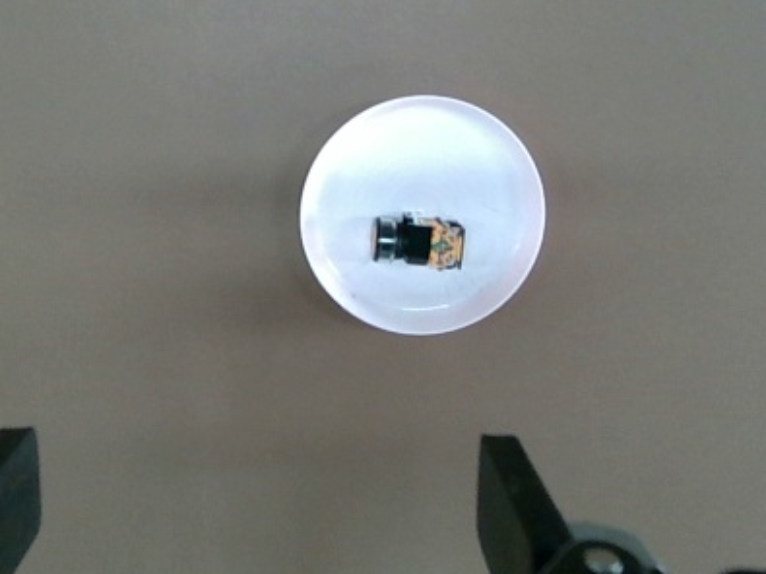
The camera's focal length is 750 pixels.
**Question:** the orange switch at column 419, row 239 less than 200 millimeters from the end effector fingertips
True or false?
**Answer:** False

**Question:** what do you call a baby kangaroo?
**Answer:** a joey

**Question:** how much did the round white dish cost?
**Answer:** can't tell from the photo

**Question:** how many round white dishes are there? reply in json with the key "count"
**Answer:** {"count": 1}

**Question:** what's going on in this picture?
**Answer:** a small black and orange component with a metallic end sits in a round white dish on a plain brownish surface, with dark gripper fingers at the bottom edge.

